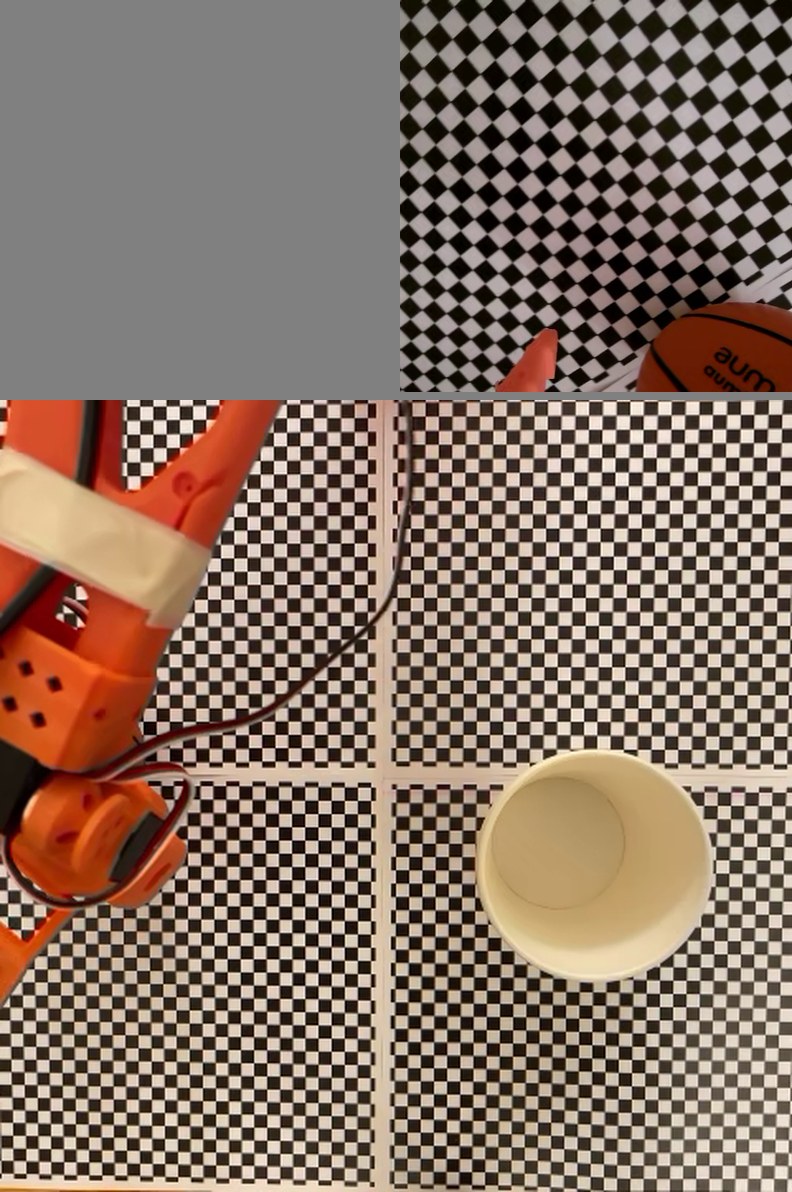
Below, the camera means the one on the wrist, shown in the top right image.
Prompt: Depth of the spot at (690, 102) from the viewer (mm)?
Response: 110 mm

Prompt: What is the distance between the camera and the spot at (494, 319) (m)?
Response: 0.13 m

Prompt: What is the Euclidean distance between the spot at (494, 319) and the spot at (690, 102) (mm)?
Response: 128 mm

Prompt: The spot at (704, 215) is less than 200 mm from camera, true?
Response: yes

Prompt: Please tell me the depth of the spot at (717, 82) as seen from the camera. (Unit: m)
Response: 0.11 m

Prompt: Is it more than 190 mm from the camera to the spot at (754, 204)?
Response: no

